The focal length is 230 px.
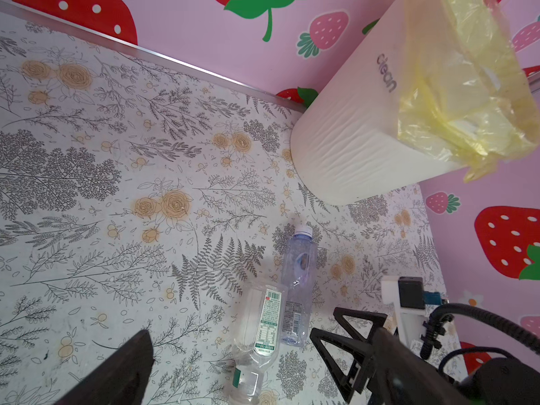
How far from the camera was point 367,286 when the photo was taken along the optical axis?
49.8cm

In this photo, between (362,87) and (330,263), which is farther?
(330,263)

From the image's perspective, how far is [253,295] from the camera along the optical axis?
321mm

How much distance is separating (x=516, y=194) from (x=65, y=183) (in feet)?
3.10

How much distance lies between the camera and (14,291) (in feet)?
0.78

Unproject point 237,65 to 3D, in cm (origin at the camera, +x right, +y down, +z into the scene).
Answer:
(-6.7, -25.6, 46.7)

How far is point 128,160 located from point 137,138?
3.7cm

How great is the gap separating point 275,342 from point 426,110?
12.84 inches

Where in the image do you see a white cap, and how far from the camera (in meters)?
[303, 231], 0.403 meters

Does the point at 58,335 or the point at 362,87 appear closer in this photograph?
the point at 58,335

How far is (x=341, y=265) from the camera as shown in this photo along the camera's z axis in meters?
0.48

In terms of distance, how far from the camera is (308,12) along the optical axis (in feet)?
1.30

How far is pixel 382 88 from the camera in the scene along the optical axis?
0.30 m

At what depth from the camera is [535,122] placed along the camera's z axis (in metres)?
0.33

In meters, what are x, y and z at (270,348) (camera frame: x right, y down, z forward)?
(0.001, 0.184, 0.297)

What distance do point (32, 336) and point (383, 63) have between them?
502mm

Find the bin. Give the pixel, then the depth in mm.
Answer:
(346,140), 364 mm

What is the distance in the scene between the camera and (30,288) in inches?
9.61

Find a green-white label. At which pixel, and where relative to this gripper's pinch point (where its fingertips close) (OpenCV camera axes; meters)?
(263, 322), offset (-0.007, 0.098, 0.209)

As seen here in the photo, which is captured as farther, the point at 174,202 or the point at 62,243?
the point at 174,202
